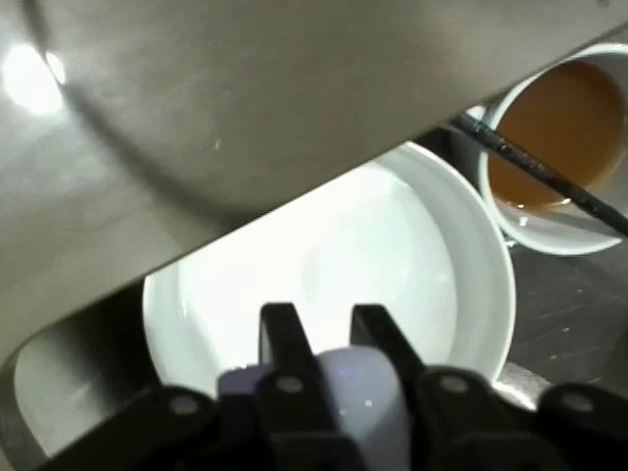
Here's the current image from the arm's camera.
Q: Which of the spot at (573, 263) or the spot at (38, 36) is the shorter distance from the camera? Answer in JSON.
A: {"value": "spot at (38, 36)"}
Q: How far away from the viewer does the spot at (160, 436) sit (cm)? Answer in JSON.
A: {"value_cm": 10.8}
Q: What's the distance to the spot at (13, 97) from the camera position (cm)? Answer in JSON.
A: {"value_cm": 18.5}
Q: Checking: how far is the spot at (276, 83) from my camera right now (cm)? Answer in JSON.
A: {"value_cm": 19.1}
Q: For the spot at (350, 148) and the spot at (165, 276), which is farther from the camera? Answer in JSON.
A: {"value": "spot at (165, 276)"}
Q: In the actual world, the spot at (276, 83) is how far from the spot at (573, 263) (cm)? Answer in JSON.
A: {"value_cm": 28.0}
